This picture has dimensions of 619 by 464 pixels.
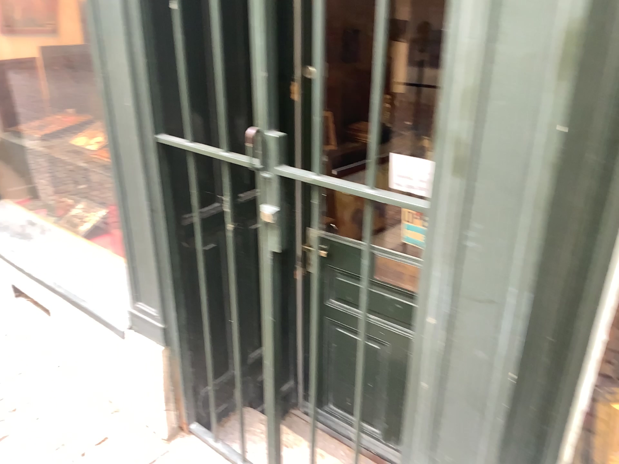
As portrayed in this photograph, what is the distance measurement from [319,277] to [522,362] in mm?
1202

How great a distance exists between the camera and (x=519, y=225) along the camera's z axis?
2.74ft

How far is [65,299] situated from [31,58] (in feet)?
4.93

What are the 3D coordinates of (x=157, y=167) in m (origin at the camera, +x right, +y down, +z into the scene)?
(-0.42, -0.19, 1.47)

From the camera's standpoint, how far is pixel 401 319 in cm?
189

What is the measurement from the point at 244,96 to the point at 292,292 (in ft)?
3.85

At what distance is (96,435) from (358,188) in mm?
1388

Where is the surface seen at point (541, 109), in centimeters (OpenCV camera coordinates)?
(35, -18, 76)

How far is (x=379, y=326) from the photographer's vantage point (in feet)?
6.46

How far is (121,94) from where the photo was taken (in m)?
1.39

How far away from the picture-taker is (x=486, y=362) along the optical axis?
3.14ft

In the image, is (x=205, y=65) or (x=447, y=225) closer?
(x=447, y=225)

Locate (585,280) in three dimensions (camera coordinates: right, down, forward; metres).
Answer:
(0.51, 0.09, 0.94)

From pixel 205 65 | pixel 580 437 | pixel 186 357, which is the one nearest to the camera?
pixel 580 437

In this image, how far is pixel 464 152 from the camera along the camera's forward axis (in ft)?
2.76

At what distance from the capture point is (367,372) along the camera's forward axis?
2.11 metres

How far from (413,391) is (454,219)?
41 centimetres

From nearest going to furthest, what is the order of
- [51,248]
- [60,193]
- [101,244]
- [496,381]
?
[496,381]
[51,248]
[101,244]
[60,193]

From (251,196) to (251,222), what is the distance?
0.38 feet

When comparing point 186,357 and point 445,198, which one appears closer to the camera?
point 445,198

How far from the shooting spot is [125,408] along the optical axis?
1.89m

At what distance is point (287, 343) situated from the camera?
231cm
